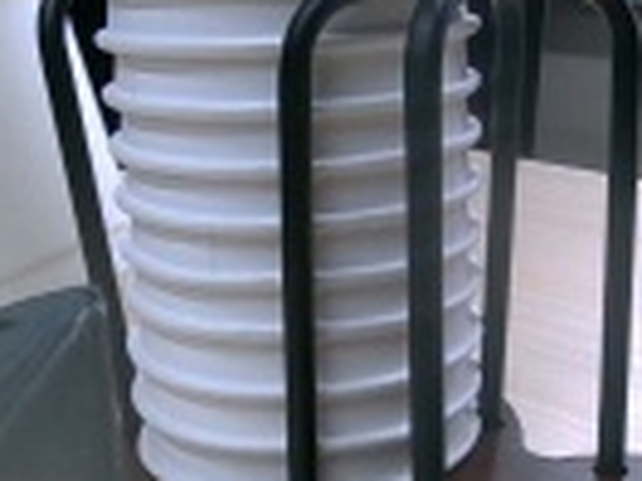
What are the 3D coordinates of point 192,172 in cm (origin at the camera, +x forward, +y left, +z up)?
(21.8, 2.5, 1.4)

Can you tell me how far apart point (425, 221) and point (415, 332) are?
0.021m

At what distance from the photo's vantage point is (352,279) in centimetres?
22.2

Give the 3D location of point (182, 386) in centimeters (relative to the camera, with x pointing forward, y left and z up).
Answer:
(23.7, 3.0, -3.2)

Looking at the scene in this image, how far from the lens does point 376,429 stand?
0.765 ft

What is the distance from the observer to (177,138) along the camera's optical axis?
221 mm

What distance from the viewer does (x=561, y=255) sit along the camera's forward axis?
0.455 m

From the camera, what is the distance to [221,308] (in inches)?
8.92

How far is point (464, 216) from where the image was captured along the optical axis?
0.781 ft

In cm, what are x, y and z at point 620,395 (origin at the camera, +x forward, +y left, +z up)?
(24.0, -7.0, -3.6)

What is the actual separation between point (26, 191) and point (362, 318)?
0.460ft

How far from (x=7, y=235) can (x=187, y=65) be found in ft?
0.431

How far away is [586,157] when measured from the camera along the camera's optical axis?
1.750 metres

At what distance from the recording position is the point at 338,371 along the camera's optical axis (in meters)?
0.228

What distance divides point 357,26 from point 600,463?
11.6 cm

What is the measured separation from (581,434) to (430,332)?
0.401ft

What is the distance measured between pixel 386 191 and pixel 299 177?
0.078ft

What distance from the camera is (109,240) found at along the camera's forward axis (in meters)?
0.287
